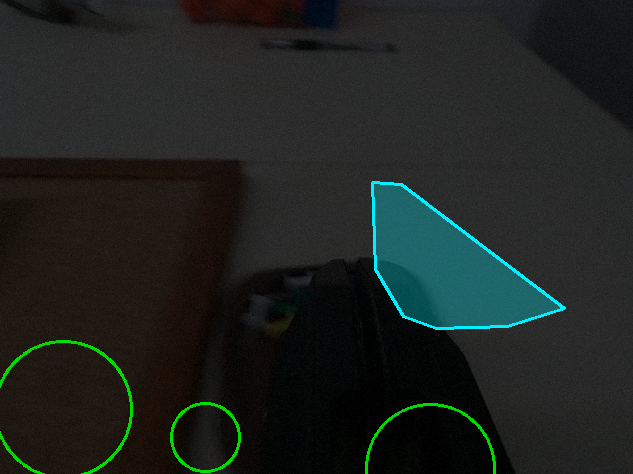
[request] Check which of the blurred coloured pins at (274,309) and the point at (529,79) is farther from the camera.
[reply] The point at (529,79)
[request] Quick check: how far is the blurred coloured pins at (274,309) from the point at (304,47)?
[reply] Approximately 15.0 in
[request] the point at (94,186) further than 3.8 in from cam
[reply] Yep
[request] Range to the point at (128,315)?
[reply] Approximately 6.2 in
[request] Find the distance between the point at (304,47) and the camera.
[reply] Approximately 17.7 in
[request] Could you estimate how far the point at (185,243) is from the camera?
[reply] Approximately 7.4 in
